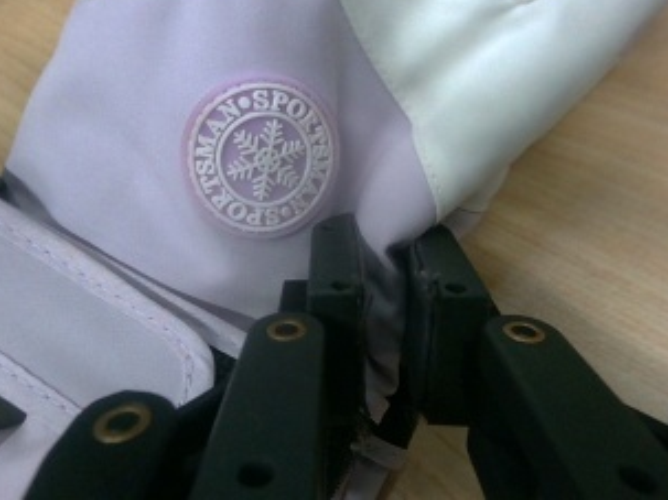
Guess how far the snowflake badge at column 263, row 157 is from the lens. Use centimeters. 8.9 cm.
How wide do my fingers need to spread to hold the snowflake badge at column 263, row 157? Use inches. 1.1 in.
